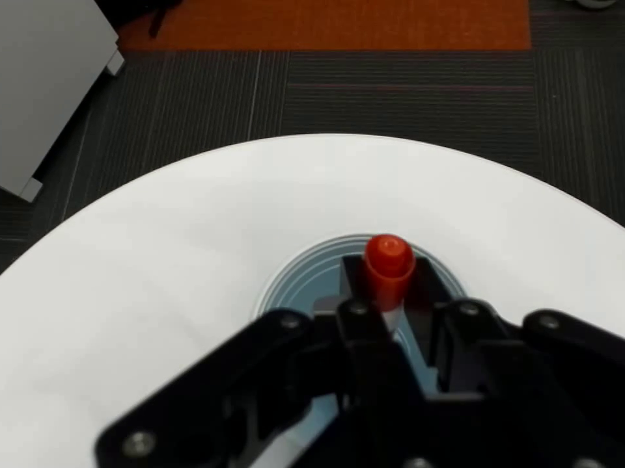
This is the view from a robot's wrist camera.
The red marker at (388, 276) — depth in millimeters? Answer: 152 millimeters
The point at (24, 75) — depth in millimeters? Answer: 983 millimeters
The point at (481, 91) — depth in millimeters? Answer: 1165 millimeters
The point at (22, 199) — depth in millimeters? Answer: 1161 millimeters
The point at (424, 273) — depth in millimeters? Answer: 153 millimeters
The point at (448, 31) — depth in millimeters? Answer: 1225 millimeters
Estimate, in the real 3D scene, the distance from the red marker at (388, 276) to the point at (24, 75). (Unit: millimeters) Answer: 1097 millimeters
